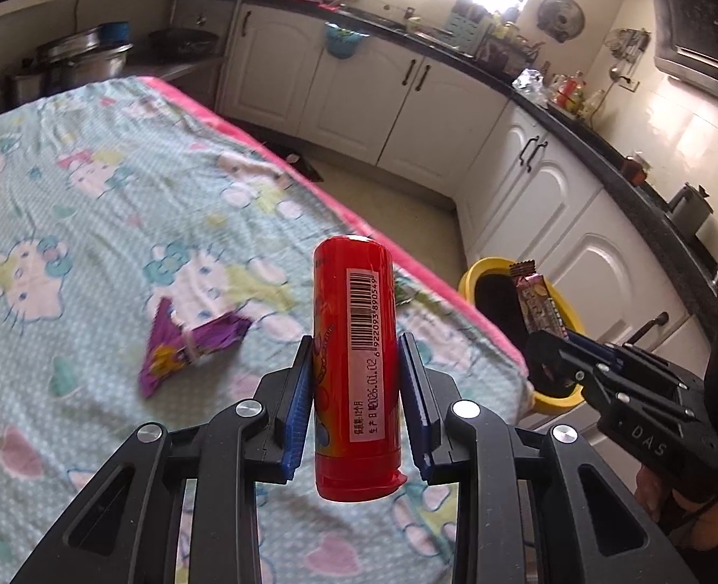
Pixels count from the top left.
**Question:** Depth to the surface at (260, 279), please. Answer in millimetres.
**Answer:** about 264 mm

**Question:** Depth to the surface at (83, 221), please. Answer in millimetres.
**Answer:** about 219 mm

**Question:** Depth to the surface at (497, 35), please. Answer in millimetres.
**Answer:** about 1285 mm

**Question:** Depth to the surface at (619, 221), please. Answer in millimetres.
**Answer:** about 519 mm

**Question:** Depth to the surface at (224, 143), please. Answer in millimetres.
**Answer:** about 359 mm

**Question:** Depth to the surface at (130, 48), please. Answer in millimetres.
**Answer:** about 568 mm

